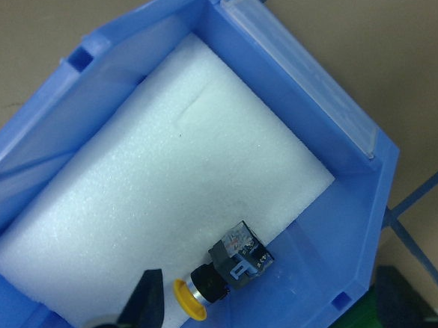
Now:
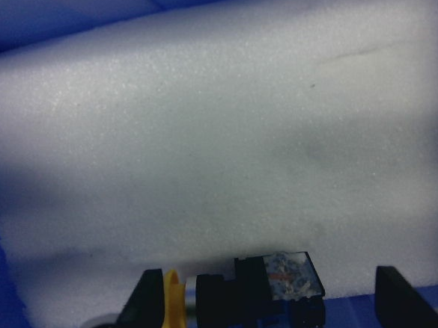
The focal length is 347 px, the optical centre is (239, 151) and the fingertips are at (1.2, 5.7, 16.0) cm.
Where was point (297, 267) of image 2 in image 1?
[238, 232]
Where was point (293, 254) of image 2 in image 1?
[236, 226]
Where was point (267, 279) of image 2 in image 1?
[226, 249]
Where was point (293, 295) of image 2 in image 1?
[239, 248]
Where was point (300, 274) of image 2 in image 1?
[241, 235]
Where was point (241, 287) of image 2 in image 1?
[214, 262]
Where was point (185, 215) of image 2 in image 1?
[166, 246]
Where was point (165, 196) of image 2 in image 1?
[148, 244]
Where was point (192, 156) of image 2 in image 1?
[146, 213]
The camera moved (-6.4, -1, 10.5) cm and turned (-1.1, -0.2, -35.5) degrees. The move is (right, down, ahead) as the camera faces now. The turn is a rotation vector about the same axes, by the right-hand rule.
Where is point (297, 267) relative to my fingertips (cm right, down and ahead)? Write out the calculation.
Match in image 1: (238, 232)
Lens distortion: small
Without the rotation = (238, 232) rotated by (1.1, 0.2, 35.5) degrees = (194, 210)
Disparity in x = 194 - 297 = -103 px
Pixels from centre = 194 - 239 = -45 px
Depth = (focal length * move right - pixels from centre * move ahead) / disparity = (347 * (-6.4) - (-45) * 10.5) / (-103) = (-2220.8 - (-472.5)) / (-103) = -1748.3 / (-103) = 17.0 cm
Right of the camera = (x - centre x) * depth / focal length = (297 - 239) * 17.0 / 347 = 2.8 cm
Down from the camera = (y - centre y) * depth / focal length = (267 - 151) * 17.0 / 347 = 5.7 cm
Offset = (right, down, depth) - fingertips = (2.8, 5.7, 17.0) - (1.2, 5.7, 16.0) = (1.6, 0.0, 1.0) cm
Is that point where the fingertips would close? maybe
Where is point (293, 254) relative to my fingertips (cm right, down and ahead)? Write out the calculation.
Match in image 1: (236, 226)
Lens distortion: small
Without the rotation = (236, 226) rotated by (1.1, 0.2, 35.5) degrees = (196, 204)
Disparity in x = 196 - 293 = -97 px
Pixels from centre = 196 - 239 = -43 px
Depth = (focal length * move right - pixels from centre * move ahead) / disparity = (347 * (-6.4) - (-43) * 10.5) / (-97) = (-2220.8 - (-451.5)) / (-97) = -1769.3 / (-97) = 18.2 cm
Right of the camera = (x - centre x) * depth / focal length = (293 - 239) * 18.2 / 347 = 2.8 cm
Down from the camera = (y - centre y) * depth / focal length = (254 - 151) * 18.2 / 347 = 5.4 cm
Offset = (right, down, depth) - fingertips = (2.8, 5.4, 18.2) - (1.2, 5.7, 16.0) = (1.6, -0.3, 2.2) cm
Is that point where the fingertips would close? no
